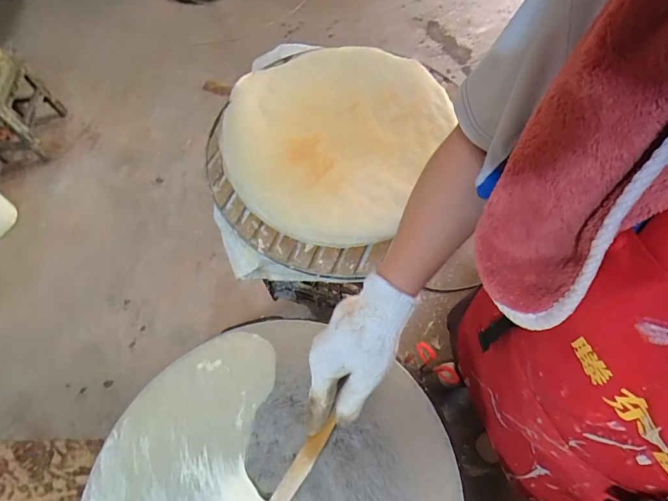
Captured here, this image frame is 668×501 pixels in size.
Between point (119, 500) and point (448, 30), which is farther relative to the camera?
point (448, 30)

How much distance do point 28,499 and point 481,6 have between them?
2666 millimetres

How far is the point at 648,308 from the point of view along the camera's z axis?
213 mm

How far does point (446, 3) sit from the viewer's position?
2.188 meters

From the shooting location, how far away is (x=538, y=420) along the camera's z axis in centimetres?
45.5

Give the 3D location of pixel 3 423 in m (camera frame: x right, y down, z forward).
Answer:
(-1.030, 0.543, 1.359)

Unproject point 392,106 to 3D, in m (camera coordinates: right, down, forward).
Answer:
(0.101, -0.244, 0.670)

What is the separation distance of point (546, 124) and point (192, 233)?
63.95 inches

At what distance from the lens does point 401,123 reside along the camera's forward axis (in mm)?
659

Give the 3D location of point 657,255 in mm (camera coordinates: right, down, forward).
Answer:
(171, 3, 194)

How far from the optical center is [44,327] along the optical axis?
4.910 feet

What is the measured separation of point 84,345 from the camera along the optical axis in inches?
58.30

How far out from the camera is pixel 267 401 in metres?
0.453

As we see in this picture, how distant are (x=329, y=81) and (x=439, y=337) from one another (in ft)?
3.198

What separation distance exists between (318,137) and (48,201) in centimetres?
145.9

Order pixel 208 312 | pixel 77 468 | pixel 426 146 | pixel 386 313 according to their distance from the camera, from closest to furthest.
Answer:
1. pixel 386 313
2. pixel 426 146
3. pixel 77 468
4. pixel 208 312

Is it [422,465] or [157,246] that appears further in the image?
[157,246]

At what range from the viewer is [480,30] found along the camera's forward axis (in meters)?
2.129

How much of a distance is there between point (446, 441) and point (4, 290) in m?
1.645

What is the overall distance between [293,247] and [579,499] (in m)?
0.542

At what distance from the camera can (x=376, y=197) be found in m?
0.594

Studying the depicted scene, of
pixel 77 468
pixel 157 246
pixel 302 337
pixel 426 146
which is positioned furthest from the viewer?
pixel 157 246

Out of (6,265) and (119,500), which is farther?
(6,265)
